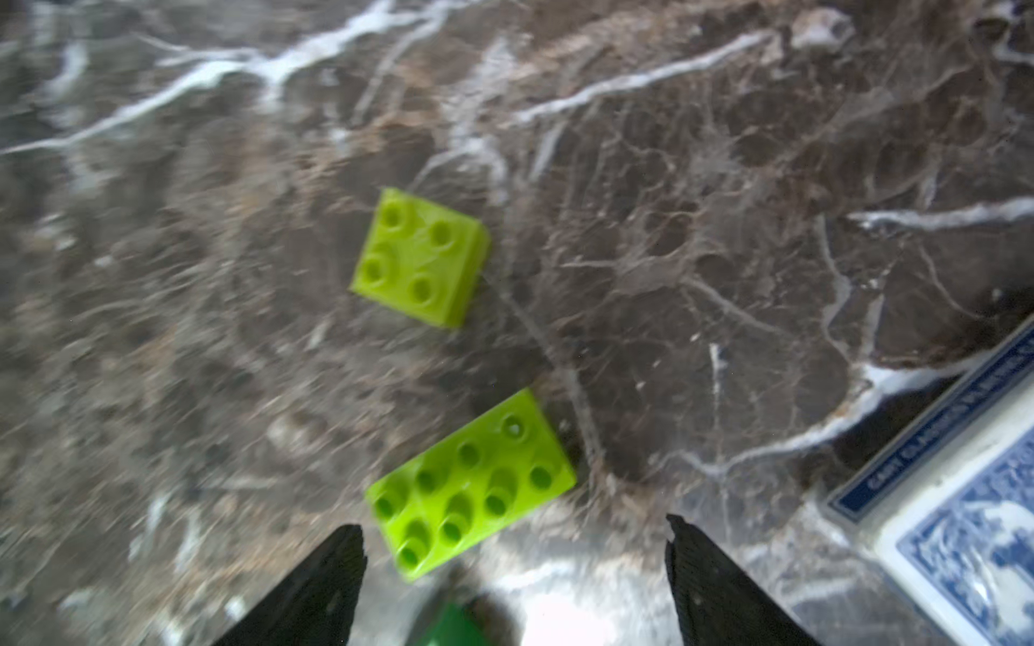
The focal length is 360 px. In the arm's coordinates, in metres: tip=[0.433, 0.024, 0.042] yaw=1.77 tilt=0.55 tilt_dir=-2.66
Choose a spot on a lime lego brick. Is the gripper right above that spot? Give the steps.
Lime lego brick: pixel (497, 469)
Spot straight below the gripper: (522, 513)
Offset right in the image ~ -0.008 m
Offset up in the image ~ 0.012 m
Image right, in the arm's axes = (cos(yaw), sin(yaw)) = (cos(1.77), sin(1.77)) = (-0.198, 0.980)
Image up, in the arm's axes = (-sin(yaw), cos(yaw)) = (-0.980, -0.198)
Move = offset right * image right + offset up * image up = -0.008 * (-0.198, 0.980) + 0.012 * (-0.980, -0.198) = (-0.010, -0.010) m
Target = tip + move = (0.433, 0.024) + (-0.010, -0.010) = (0.423, 0.014) m
Length of the move = sqrt((-0.010)**2 + (-0.010)**2) = 0.014 m
Lined up (within 0.02 m)? 0.014 < 0.02, so yes
